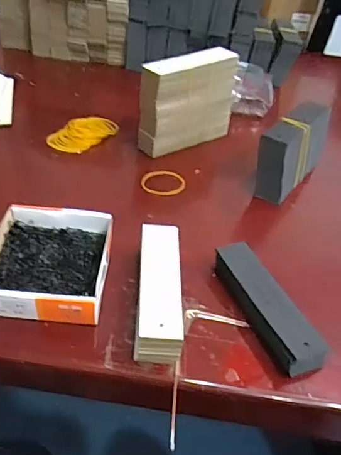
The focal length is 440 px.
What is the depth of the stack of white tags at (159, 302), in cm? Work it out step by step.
Opposite edges: (166, 225), (157, 363)
True size ≈ 11.7 cm
Size in the image = sqrt((166 - 157)^2 + (363 - 225)^2) = 138 px
Depth = focal length * true size / size in the image = 440 * 11.7 / 138 = 37.3 cm
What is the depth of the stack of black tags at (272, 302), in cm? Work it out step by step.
Opposite edges: (217, 248), (316, 371)
True size ≈ 13.4 cm
Size in the image = sqrt((316 - 217)^2 + (371 - 248)^2) = 158 px
Depth = focal length * true size / size in the image = 440 * 13.4 / 158 = 37.3 cm
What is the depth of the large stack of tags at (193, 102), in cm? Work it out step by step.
Opposite edges: (138, 147), (238, 56)
True size ≈ 17.1 cm
Size in the image = sqrt((238 - 138)^2 + (147 - 56)^2) = 135 px
Depth = focal length * true size / size in the image = 440 * 17.1 / 135 = 55.7 cm
